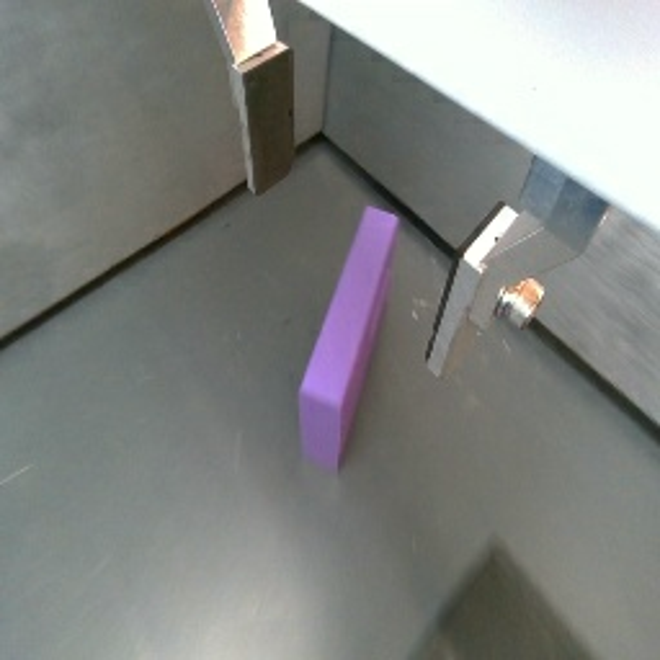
Depth reading at the surface at (261, 460) (inches)? Digits only.
Answer:
8.5
Depth reading at the surface at (96, 150) (inches)? Digits only.
Answer:
10.3
Depth reading at the surface at (658, 462) (inches)? Digits only.
Answer:
8.6
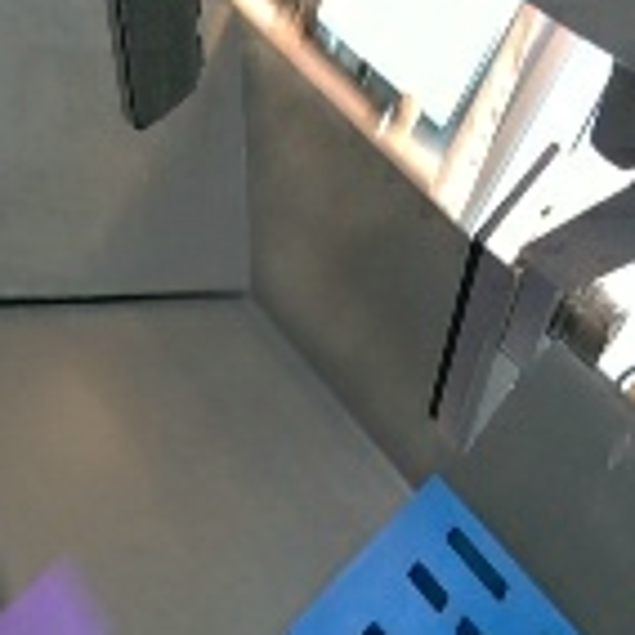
Depth reading at the surface at (529, 382) (inches)? Digits only.
Answer:
21.9
Depth reading at the surface at (243, 172) (inches)? Digits only.
Answer:
25.4
Depth reading at the surface at (109, 579) (inches)? Digits only.
Answer:
12.3
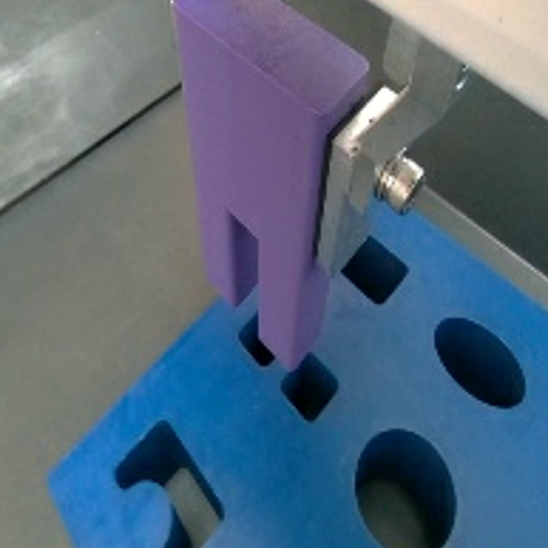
Depth reading at the surface at (151, 350) (inches)? Digits only.
Answer:
11.8
Depth reading at the surface at (359, 495) (inches)? Digits only.
Answer:
9.7
Depth reading at the surface at (418, 265) (inches)? Digits only.
Answer:
10.2
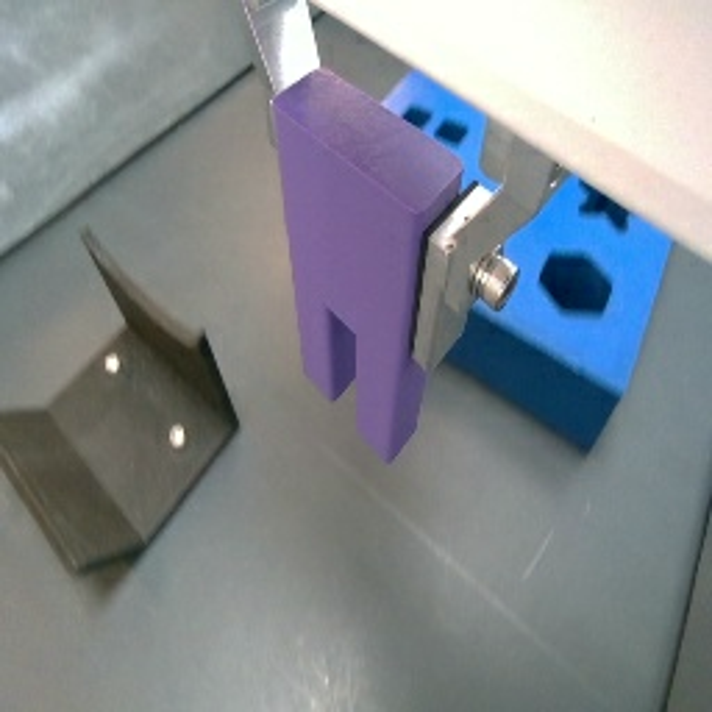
Depth reading at the surface at (301, 134) (inches)? Digits only.
Answer:
4.6
Depth reading at the surface at (140, 652) (inches)? Digits only.
Answer:
9.0
Depth reading at the surface at (396, 365) (inches)? Digits only.
Answer:
5.4
